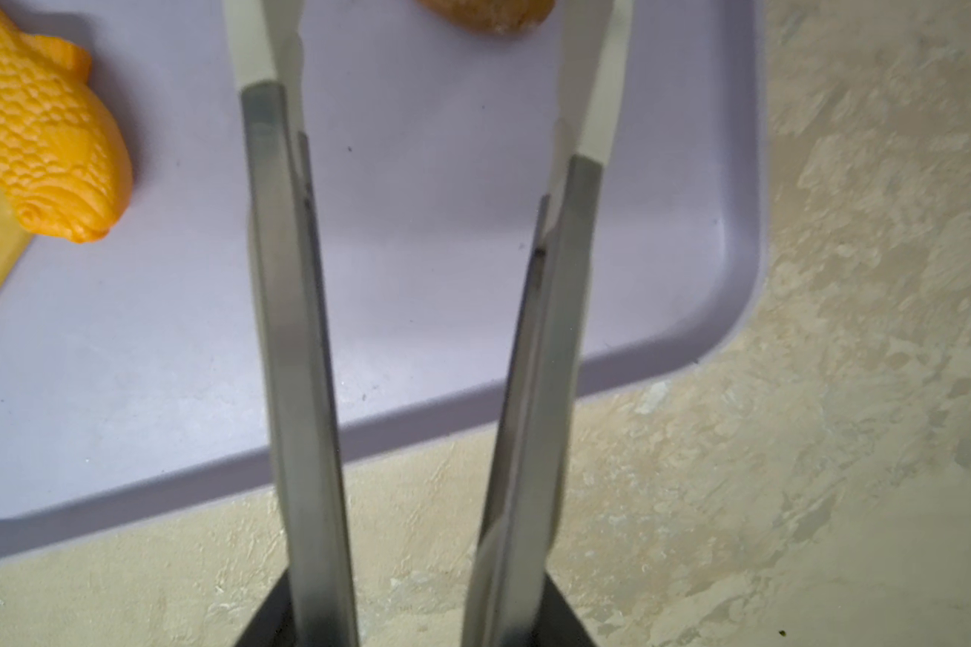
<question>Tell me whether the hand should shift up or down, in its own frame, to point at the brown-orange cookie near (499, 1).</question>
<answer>up</answer>
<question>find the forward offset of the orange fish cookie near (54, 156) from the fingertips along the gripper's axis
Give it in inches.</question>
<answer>~3.0 inches</answer>
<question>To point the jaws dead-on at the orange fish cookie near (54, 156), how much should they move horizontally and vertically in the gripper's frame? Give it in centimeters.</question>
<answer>left by 9.9 centimeters; up by 6.3 centimeters</answer>
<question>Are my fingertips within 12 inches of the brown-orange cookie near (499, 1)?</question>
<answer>yes</answer>
